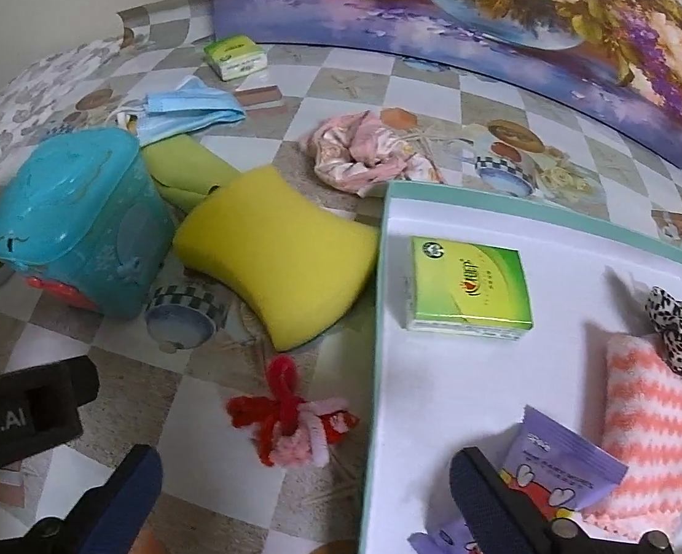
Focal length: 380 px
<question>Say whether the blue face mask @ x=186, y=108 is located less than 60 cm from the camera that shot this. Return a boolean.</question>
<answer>True</answer>
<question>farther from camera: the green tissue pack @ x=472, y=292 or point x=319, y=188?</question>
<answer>Point x=319, y=188</answer>
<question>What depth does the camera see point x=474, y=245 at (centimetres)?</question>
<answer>Approximately 19.2 cm</answer>
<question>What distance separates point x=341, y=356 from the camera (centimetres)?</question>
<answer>Approximately 18.6 cm</answer>
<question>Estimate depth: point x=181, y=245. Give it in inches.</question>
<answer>Approximately 7.4 in</answer>
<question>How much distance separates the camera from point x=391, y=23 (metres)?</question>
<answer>Approximately 0.327 m</answer>
